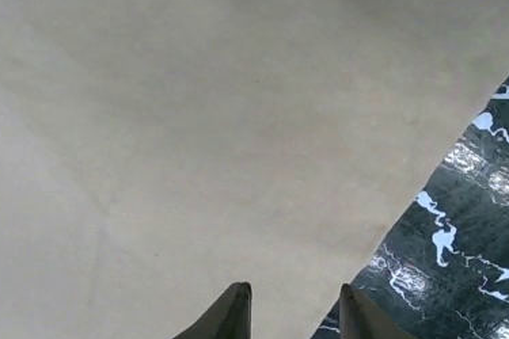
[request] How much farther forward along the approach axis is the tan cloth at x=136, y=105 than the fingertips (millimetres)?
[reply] The fingertips would draw level with the tan cloth at x=136, y=105 after a forward move of 97 mm.
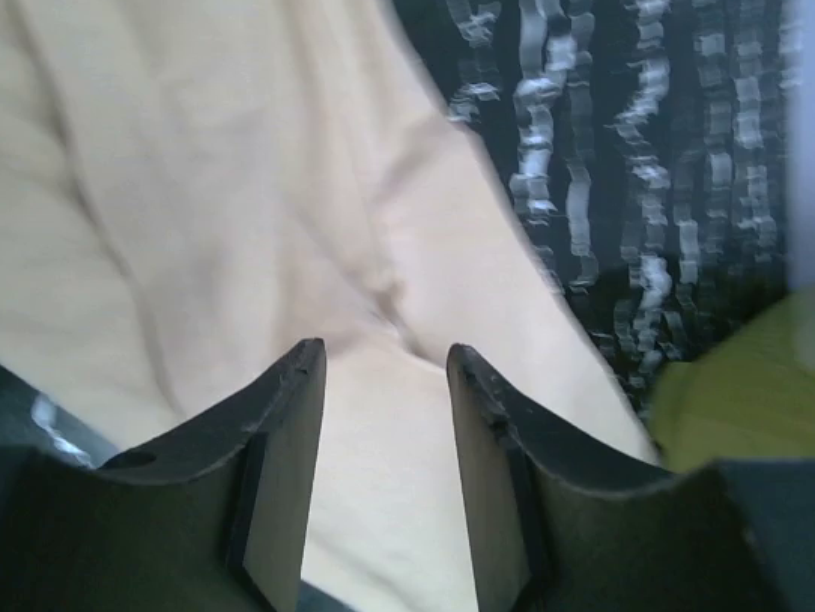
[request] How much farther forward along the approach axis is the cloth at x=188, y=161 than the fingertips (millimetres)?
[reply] The fingertips would draw level with the cloth at x=188, y=161 after a forward move of 105 mm.
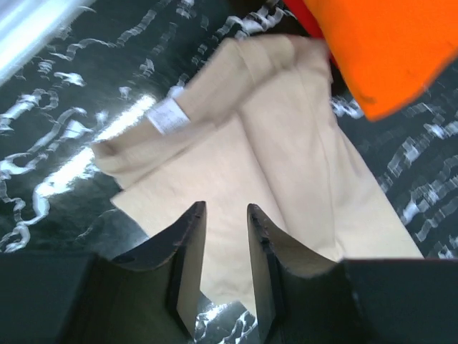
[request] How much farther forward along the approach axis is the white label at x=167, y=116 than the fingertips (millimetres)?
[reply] The fingertips would draw level with the white label at x=167, y=116 after a forward move of 139 mm.
